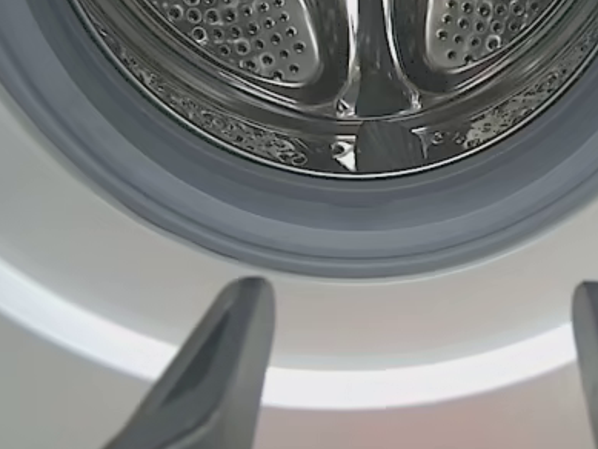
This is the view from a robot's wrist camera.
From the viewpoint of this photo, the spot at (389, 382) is 15.6 in away.
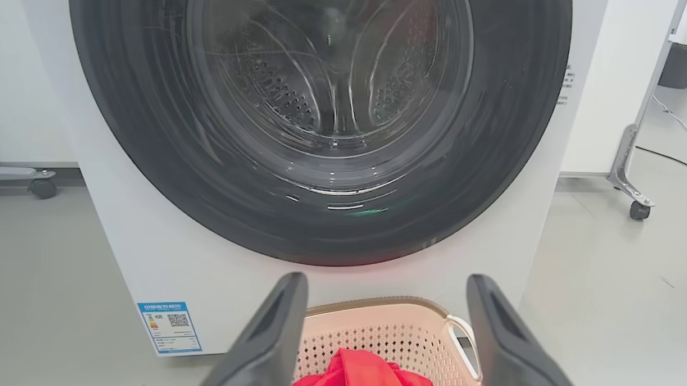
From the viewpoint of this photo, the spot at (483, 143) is 16.6 in away.
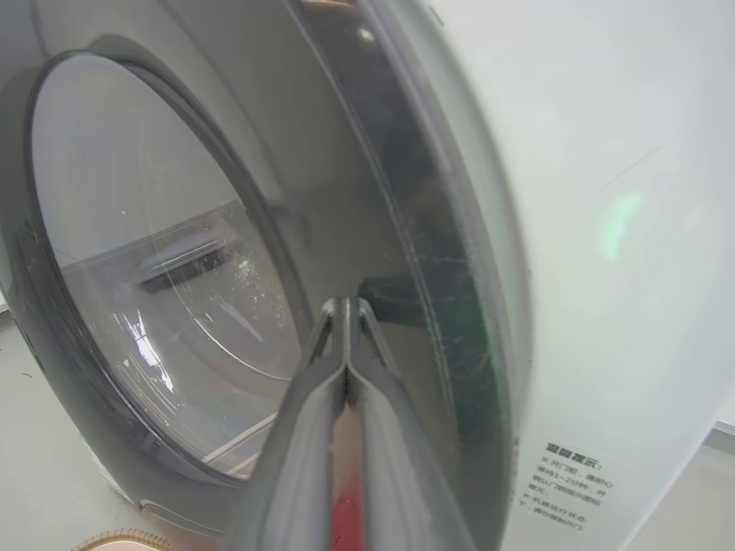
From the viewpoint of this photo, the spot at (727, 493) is 27.4 in away.
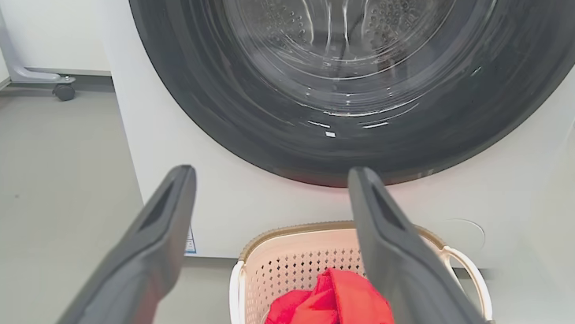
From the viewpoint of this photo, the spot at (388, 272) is 3.0 in away.
